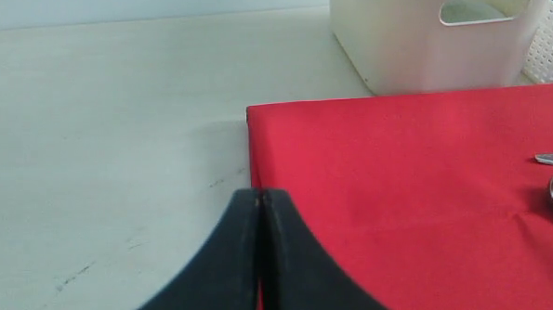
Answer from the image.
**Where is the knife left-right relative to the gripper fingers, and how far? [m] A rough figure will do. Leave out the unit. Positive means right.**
+0.24

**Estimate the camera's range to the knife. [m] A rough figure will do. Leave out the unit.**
0.39

